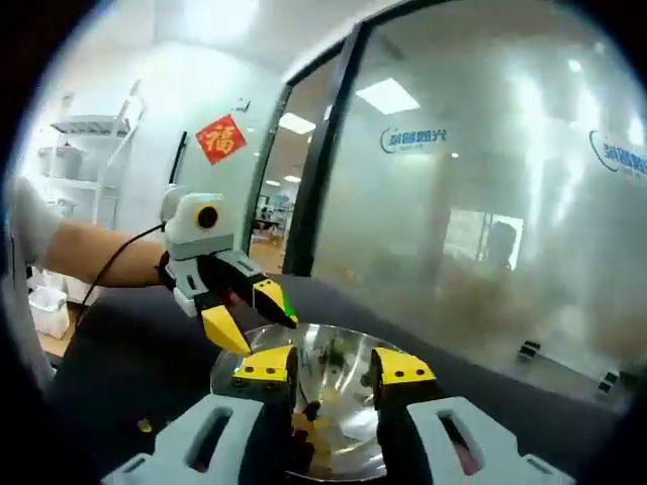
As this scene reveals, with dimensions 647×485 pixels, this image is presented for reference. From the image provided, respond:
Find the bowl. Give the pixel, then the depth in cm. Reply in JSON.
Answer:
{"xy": [344, 349], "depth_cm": 22.8}

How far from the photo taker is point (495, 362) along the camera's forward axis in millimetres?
321

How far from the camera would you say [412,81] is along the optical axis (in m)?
0.539

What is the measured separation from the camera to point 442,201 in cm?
47.7

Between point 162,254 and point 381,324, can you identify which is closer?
point 162,254

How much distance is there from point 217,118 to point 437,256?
1.883 metres

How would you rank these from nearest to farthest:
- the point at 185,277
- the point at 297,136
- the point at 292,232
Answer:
the point at 185,277
the point at 292,232
the point at 297,136

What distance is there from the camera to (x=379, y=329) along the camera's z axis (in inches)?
19.16

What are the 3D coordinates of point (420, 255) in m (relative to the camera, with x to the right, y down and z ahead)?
(0.229, 0.018, 0.524)

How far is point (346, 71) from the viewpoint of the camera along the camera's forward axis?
800mm

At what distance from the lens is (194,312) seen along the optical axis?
155 millimetres

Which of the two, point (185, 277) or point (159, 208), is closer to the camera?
point (185, 277)

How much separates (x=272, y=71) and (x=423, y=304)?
222.0 centimetres

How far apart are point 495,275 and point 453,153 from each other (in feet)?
1.049

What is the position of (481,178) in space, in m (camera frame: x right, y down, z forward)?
(0.351, -0.164, 0.392)

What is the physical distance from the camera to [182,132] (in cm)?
126.7

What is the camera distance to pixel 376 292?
24.81 inches

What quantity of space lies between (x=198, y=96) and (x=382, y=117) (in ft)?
5.587
